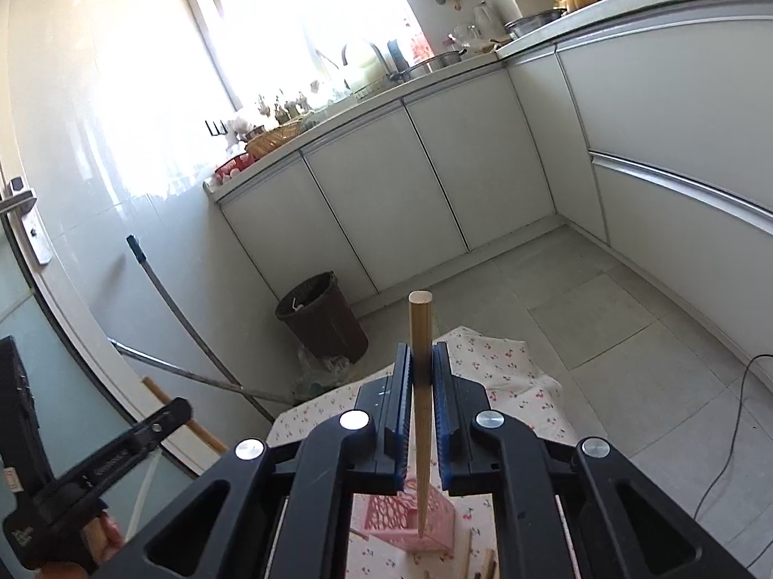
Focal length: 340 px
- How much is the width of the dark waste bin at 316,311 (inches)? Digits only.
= 8.5
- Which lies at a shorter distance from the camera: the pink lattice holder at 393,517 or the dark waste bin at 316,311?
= pink lattice holder
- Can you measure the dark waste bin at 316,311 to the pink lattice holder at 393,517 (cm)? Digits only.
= 82.6
